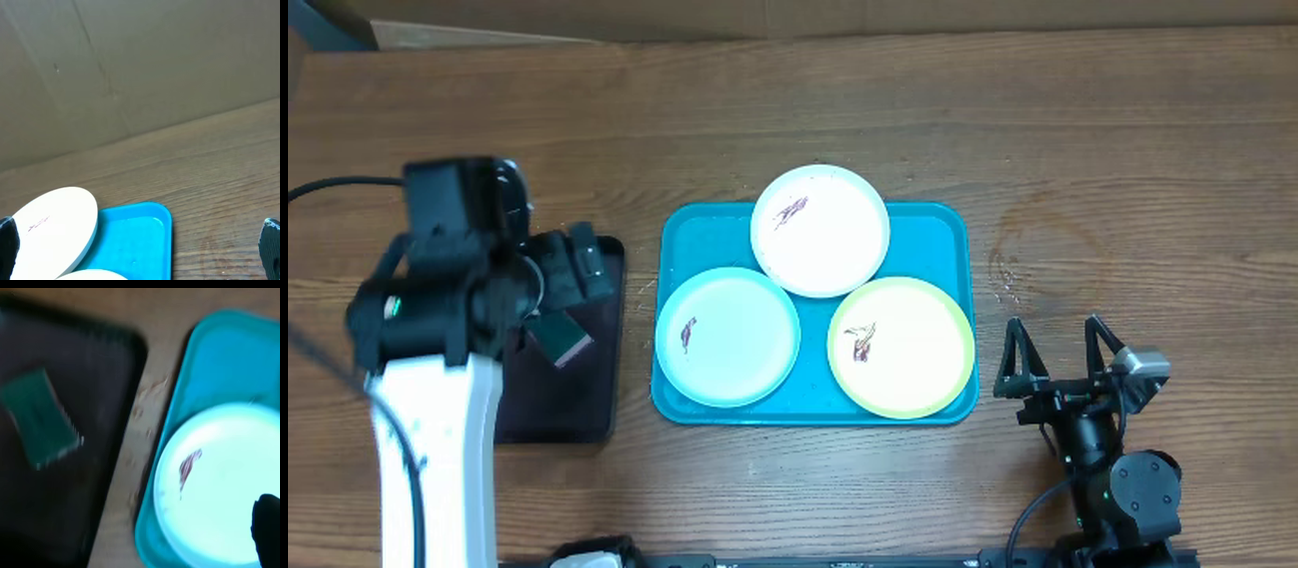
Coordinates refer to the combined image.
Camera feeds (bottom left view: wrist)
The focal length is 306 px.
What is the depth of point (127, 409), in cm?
34.4
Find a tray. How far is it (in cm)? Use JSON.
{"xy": [227, 353], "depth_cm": 34.9}
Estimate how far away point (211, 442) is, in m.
0.340
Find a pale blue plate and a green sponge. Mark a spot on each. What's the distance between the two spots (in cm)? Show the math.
Pale blue plate: pixel (236, 478), depth ≈ 33.8 cm
Green sponge: pixel (41, 416), depth ≈ 34.0 cm
Offset in the image plane ≈ 22.8 cm
Depth offset = 34.0 − 33.8 = 0.2 cm
Straight-line distance = √(offset in the image plane² + depth offset²) = √(22.8² + 0.2²) = 22.8 cm
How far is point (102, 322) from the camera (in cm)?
35.3
